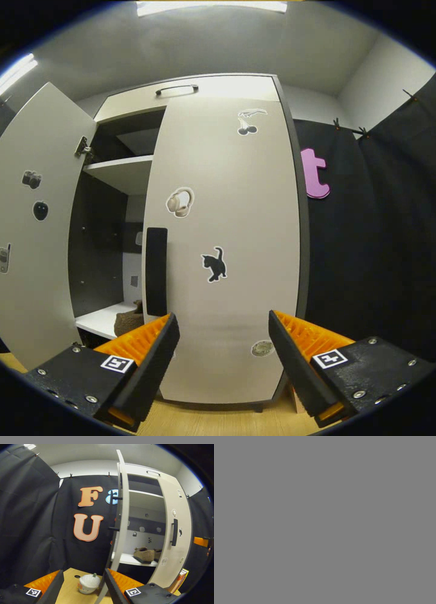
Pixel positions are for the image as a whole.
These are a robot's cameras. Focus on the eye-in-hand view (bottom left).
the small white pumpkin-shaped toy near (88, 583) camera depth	43.3 centimeters
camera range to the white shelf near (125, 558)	47.4 centimeters
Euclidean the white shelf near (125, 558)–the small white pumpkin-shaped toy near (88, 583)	30.1 centimeters
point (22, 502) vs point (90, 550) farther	point (90, 550)
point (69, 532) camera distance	92.5 centimeters
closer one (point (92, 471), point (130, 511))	point (130, 511)
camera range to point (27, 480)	40.8 centimeters
